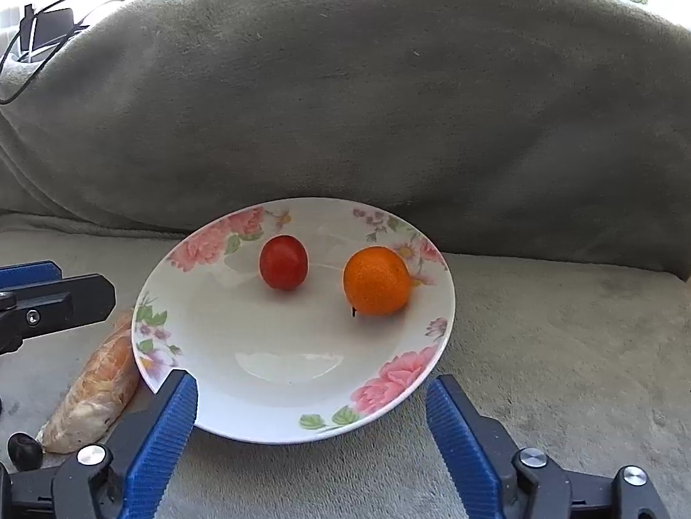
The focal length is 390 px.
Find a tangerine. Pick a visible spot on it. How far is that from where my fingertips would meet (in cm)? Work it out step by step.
Where the fingertips would meet: at (312, 385), depth ~ 12.9 cm
Tangerine: at (377, 279), depth ~ 19.9 cm
Forward = object depth - fingertip depth = 19.9 - 12.9 = 7.0 cm
Right of the fingertips ~ 3.4 cm
Down from the fingertips ~ -3.6 cm
Distance = sqrt(forward**2 + right**2 + down**2) = sqrt(7.0**2 + 3.4**2 + (-3.6)**2) = 8.6 cm
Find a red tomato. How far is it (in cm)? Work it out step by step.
Position in the image: (282, 256)
Edge pixels: (283, 235), (283, 290)
Size in the image = 290 - 235 = 55 px
True size ~ 3.3 cm
Depth = focal length * true size / size in the image = 390 * 3.3 / 55 = 23.4 cm
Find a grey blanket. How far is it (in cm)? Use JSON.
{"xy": [520, 114], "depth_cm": 18.4}
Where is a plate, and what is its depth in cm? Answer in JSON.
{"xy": [282, 367], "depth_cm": 20.1}
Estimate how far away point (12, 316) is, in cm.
9.8
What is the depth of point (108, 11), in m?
0.192
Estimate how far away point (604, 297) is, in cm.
20.7
